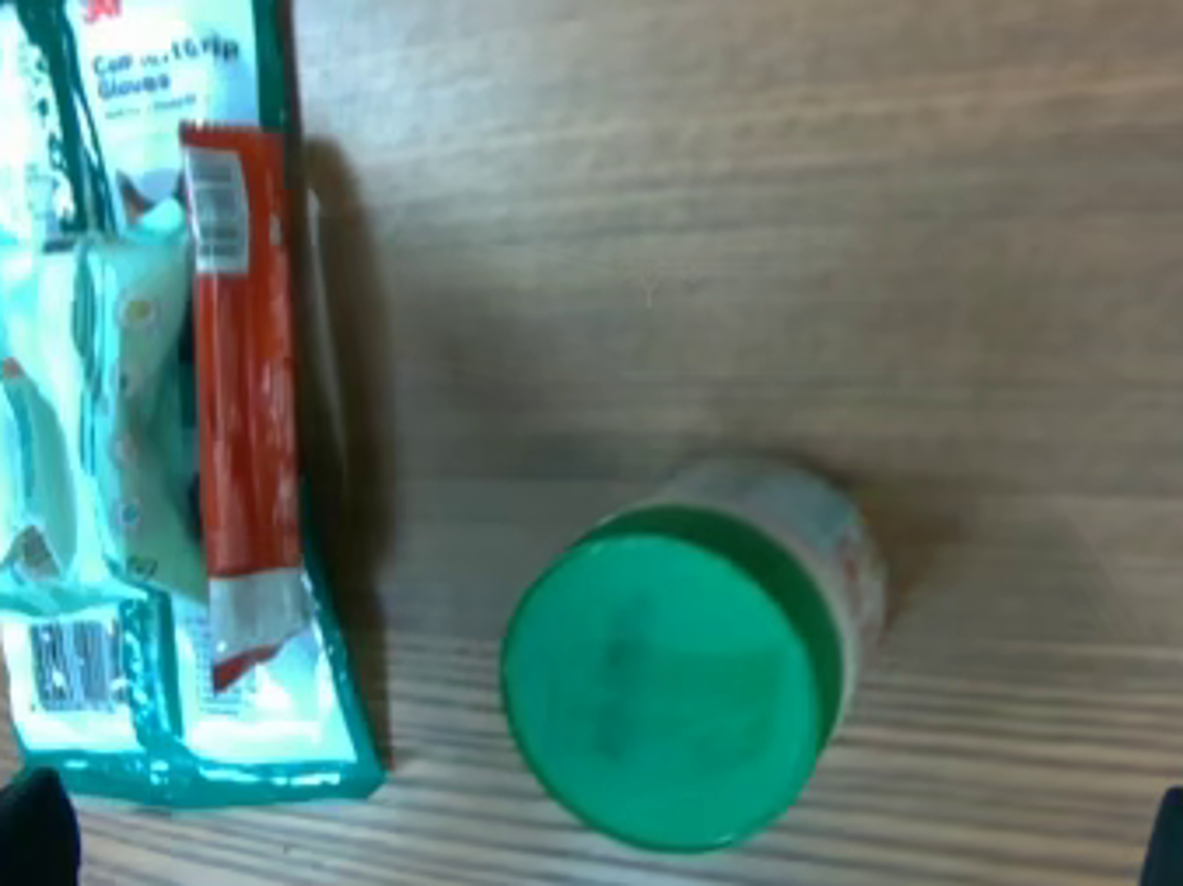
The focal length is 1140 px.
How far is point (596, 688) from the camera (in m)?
0.221
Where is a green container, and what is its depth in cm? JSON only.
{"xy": [701, 621], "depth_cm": 21.1}
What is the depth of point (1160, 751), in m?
0.265
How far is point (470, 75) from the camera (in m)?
0.301
